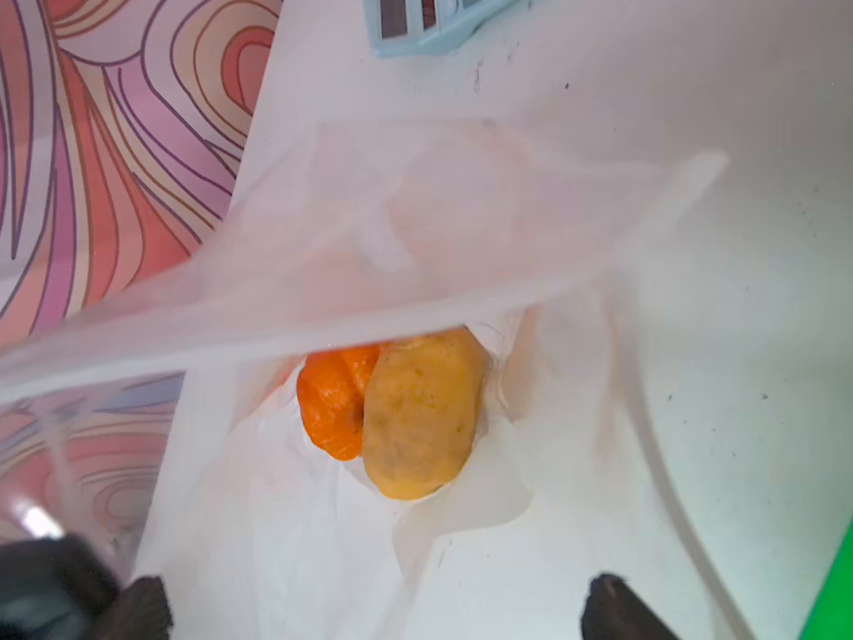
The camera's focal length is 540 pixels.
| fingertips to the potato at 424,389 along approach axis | 16.0 cm. |
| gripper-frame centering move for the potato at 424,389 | Right by 2.8 cm, down by 7.5 cm. |
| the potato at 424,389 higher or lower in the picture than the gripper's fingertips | Higher. |
